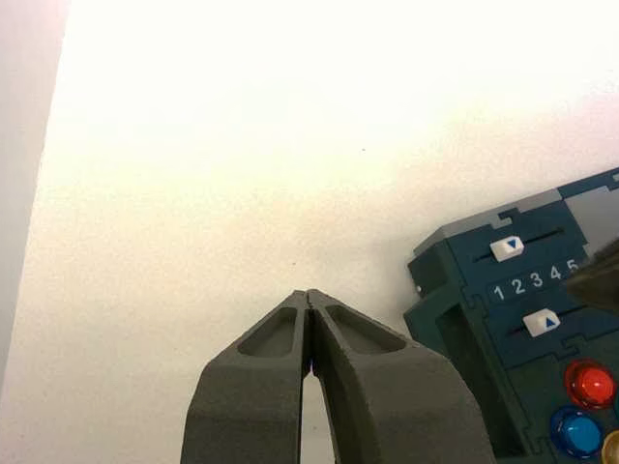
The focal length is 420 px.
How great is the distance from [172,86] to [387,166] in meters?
0.25

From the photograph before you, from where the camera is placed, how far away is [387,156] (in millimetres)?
441

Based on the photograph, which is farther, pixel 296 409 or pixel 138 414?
pixel 138 414

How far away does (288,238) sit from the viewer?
411mm

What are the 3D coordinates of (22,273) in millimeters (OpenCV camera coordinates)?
(-281, 40, 388)

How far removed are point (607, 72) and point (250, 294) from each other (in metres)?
0.46

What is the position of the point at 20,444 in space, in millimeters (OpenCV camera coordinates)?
(-253, 186, 345)

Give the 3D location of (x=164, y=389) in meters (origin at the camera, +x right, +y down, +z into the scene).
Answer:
(-0.129, 0.141, 0.364)

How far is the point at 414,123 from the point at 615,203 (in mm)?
194

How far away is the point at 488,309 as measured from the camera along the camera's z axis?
0.31 meters

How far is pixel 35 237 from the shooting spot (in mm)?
399

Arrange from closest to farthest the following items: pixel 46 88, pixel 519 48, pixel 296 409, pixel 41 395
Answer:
pixel 296 409 → pixel 41 395 → pixel 46 88 → pixel 519 48

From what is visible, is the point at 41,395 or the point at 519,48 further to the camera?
the point at 519,48

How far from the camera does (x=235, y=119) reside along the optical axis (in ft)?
1.47

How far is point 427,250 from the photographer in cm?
33.8

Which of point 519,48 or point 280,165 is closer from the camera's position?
point 280,165

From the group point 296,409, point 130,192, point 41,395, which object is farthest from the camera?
point 130,192

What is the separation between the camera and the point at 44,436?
0.35 m

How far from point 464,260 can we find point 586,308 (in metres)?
0.09

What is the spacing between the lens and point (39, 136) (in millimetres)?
432

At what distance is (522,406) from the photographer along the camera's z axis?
292 millimetres

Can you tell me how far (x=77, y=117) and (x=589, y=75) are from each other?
1.848ft

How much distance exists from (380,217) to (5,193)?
38.7 centimetres
